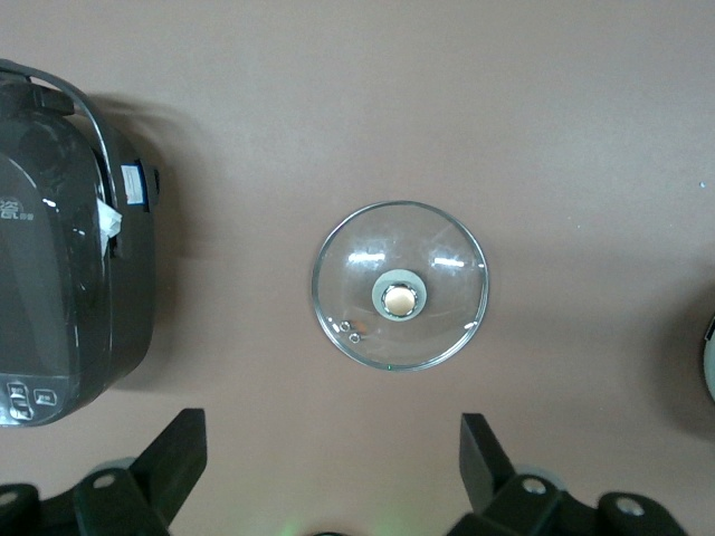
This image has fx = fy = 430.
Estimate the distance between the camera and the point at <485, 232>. 22.8 in
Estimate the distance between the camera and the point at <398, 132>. 22.0 in
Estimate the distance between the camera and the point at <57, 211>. 16.1 in
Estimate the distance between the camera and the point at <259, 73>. 21.8 in
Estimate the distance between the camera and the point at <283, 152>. 22.5 in
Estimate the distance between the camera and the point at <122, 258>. 18.6 in
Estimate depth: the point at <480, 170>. 22.2 in
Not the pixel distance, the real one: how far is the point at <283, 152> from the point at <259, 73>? 4.1 in
